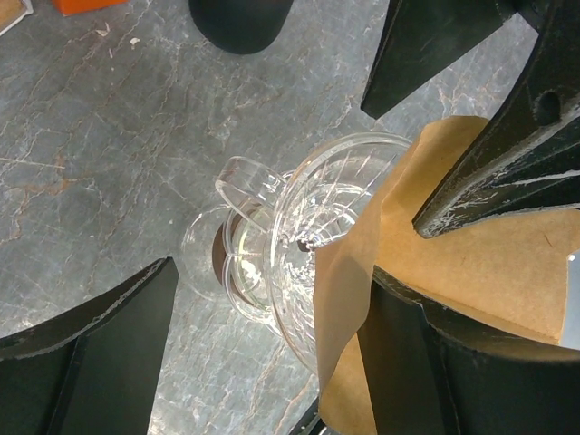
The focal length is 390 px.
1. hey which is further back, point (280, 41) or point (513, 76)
Point (513, 76).
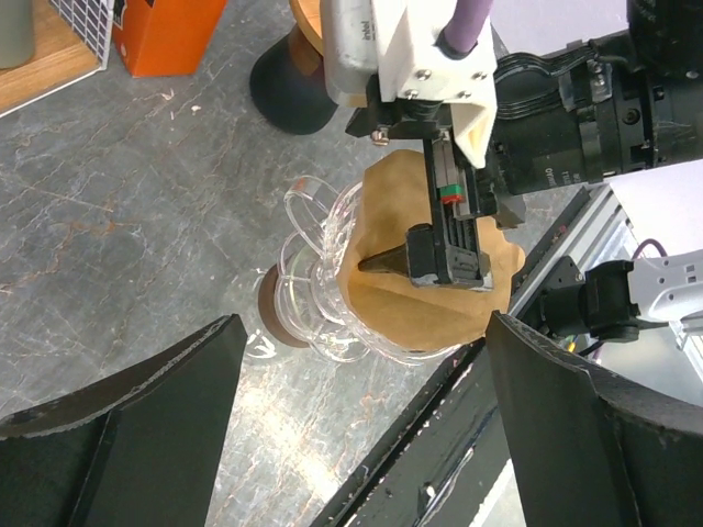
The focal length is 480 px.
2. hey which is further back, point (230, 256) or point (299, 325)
Point (230, 256).
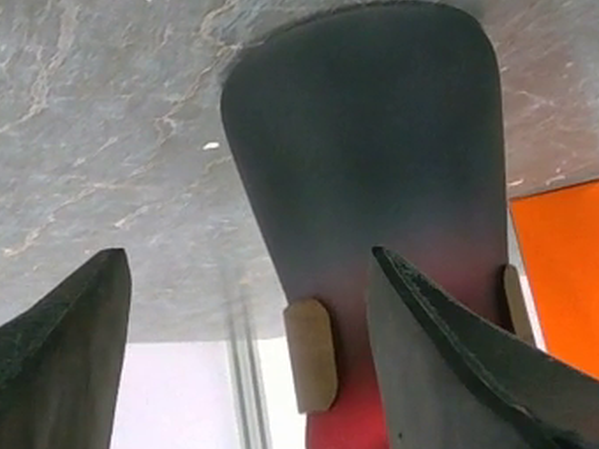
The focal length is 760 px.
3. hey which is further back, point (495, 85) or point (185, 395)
Point (185, 395).
